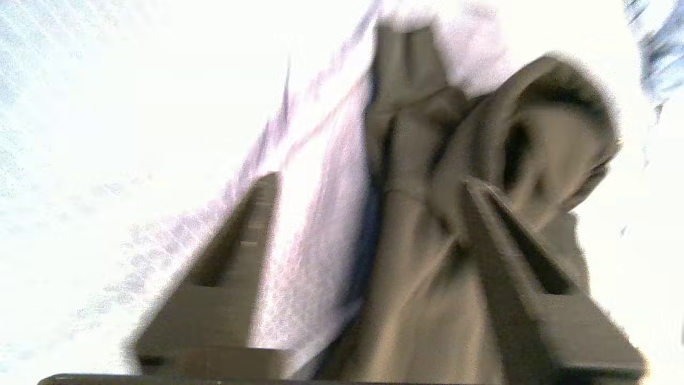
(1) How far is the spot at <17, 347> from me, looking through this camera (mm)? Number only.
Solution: 131
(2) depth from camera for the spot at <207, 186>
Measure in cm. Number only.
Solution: 17.9
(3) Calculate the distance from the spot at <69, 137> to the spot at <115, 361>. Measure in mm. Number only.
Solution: 99
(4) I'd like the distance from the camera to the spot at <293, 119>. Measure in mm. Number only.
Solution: 218
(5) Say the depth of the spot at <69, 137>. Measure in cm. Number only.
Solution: 13.6
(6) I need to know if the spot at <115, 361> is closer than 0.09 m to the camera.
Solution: No
